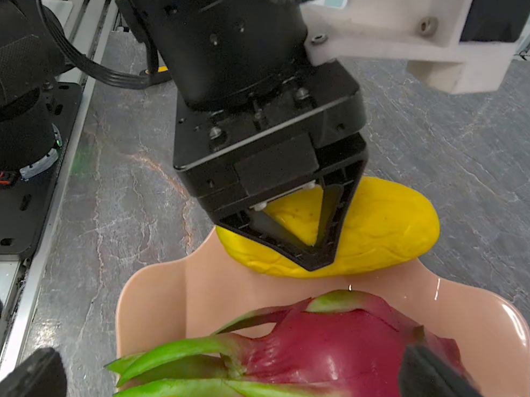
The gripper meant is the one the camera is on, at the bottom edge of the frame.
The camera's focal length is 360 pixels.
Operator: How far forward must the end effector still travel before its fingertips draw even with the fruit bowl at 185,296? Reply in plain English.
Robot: 4.3 inches or so.
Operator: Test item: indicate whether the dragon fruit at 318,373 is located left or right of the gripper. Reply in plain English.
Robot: Right!
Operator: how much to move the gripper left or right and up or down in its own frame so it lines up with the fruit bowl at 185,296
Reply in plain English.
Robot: Go 1.1 inches to the left and 3.4 inches down.
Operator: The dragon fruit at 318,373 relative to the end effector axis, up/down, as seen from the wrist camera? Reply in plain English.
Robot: A correction of 2.8 inches down.
